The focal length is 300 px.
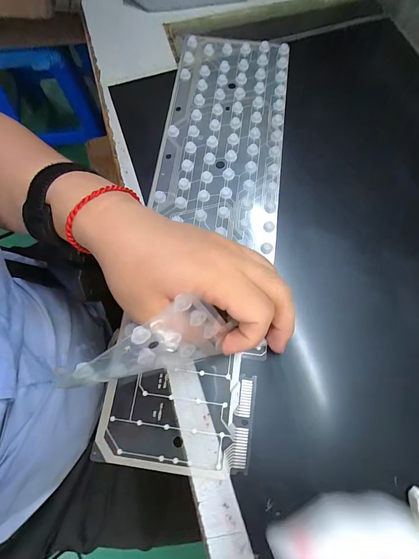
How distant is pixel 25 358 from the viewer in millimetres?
275

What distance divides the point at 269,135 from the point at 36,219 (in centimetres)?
21.8

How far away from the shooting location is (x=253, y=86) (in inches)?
12.09

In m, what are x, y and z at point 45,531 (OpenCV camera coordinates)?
(-0.205, 0.315, 0.372)

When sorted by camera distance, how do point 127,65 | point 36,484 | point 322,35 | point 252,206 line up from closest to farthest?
1. point 252,206
2. point 36,484
3. point 322,35
4. point 127,65

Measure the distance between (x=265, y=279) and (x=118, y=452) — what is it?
151 millimetres

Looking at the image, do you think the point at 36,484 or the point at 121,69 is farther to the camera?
the point at 121,69

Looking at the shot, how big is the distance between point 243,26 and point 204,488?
46.1cm

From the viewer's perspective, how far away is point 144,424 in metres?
0.20

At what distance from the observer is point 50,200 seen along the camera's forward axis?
0.22m

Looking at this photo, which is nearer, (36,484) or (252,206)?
(252,206)

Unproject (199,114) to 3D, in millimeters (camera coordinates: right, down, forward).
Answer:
(-10, -162, 292)

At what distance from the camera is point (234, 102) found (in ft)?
0.98

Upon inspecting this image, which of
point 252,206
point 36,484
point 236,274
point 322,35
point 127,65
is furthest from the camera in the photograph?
point 127,65

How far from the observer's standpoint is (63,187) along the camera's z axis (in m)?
0.22

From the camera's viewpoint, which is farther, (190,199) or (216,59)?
(216,59)

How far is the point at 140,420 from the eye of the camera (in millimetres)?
205

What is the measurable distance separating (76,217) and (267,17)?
0.35 m

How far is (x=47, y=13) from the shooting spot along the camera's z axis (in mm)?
608

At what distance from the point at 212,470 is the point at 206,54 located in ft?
1.27

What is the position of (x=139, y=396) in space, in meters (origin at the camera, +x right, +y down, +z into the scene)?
(-0.050, 0.083, 0.211)

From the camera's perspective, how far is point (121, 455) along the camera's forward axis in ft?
0.65

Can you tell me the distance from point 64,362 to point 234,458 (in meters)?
0.21
